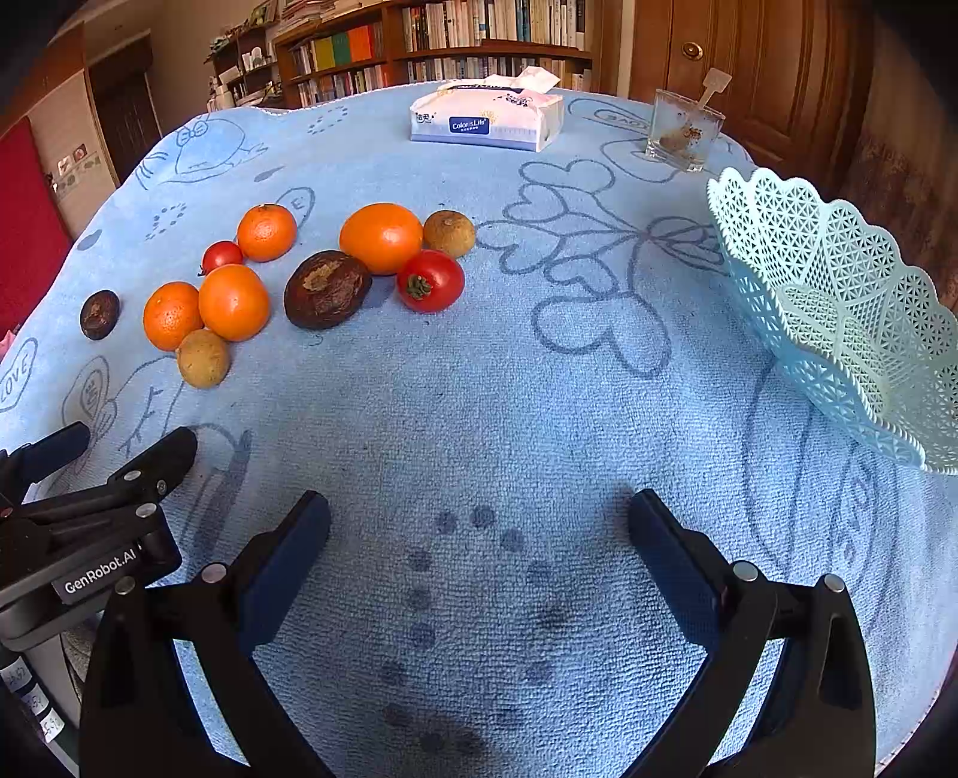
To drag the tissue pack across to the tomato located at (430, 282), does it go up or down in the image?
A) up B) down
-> B) down
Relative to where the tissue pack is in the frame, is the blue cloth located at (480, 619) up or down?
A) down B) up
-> A) down
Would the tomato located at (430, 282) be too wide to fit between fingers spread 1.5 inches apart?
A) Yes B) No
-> B) No
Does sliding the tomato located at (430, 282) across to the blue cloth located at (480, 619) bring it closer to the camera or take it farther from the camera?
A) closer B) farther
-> A) closer
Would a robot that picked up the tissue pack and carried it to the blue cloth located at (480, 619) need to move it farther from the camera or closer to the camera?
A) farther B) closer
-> B) closer
